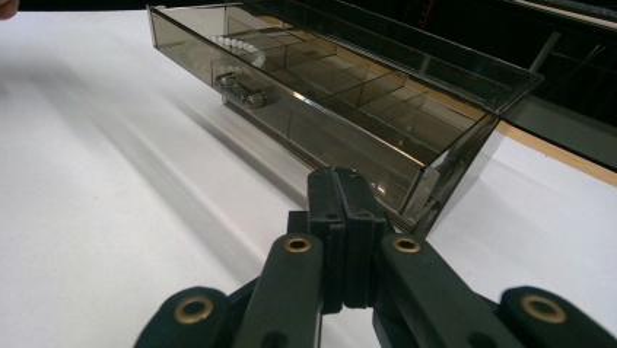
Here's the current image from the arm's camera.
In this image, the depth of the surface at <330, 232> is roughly 0.076 meters.
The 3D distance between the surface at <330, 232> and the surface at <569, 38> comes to 1.851 meters.
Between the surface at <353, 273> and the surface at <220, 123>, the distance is 0.254 meters.
